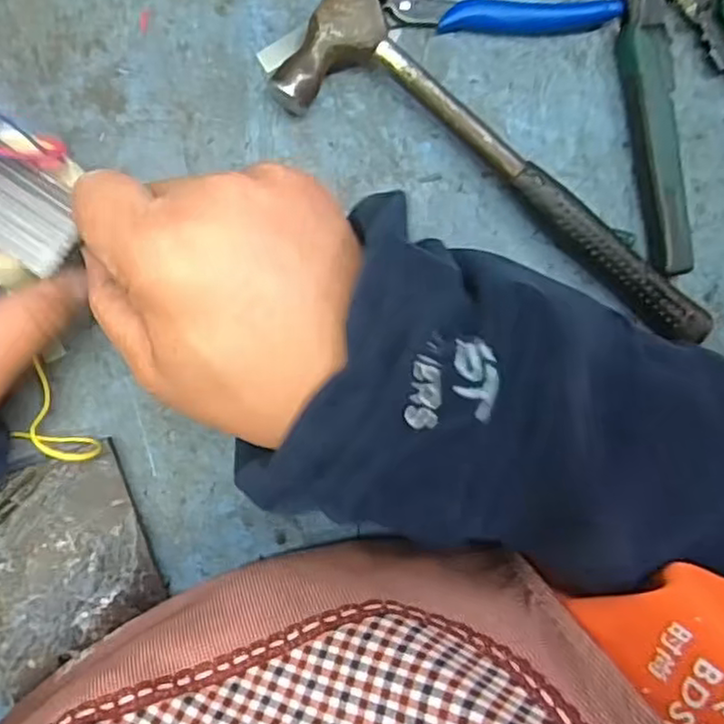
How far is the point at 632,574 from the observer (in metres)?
0.26

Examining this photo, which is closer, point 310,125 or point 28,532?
point 28,532

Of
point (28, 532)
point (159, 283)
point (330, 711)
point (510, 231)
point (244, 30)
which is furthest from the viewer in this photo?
point (510, 231)

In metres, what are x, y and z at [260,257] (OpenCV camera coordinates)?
(-0.032, -0.032, 0.209)

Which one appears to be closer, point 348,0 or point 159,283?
point 159,283

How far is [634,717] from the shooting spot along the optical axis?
0.680 ft

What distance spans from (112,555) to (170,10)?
263 mm

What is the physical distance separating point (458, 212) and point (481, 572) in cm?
17.9

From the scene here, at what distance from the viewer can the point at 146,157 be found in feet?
1.06

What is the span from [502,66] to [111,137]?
7.91 inches

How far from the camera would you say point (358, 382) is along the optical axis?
0.692 ft

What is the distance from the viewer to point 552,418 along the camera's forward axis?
240 millimetres

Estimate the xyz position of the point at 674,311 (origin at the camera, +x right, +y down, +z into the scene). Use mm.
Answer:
(153, -25, 372)

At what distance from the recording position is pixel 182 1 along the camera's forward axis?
0.33 metres

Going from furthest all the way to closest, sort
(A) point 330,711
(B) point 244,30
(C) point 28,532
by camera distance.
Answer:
(B) point 244,30, (C) point 28,532, (A) point 330,711

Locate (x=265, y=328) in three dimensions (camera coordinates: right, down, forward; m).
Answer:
(-0.030, -0.010, 0.208)

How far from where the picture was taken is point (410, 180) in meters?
0.36

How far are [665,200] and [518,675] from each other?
0.25m

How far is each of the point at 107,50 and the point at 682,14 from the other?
29.4 cm

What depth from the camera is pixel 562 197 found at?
1.163 ft

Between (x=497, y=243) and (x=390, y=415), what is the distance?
18.1cm

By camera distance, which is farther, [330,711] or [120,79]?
[120,79]

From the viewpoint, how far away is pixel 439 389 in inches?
8.69
